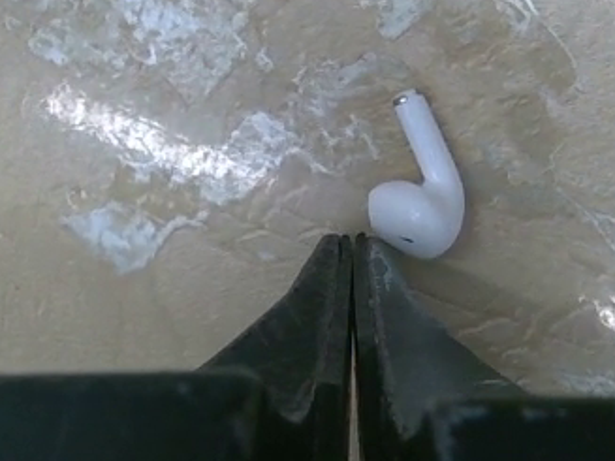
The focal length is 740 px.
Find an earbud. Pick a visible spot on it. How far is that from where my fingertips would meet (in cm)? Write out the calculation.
Where the fingertips would meet: pixel (353, 253), depth ~ 14.9 cm
Earbud: pixel (414, 217), depth ~ 14.3 cm
Forward = object depth - fingertip depth = 14.3 - 14.9 = -0.6 cm
Right of the fingertips ~ 1.2 cm
Down from the fingertips ~ -0.8 cm
Straight-line distance = sqrt(forward**2 + right**2 + down**2) = sqrt((-0.6)**2 + 1.2**2 + (-0.8)**2) = 1.6 cm
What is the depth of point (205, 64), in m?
0.153
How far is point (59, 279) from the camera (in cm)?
16.7
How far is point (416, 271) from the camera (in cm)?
15.1
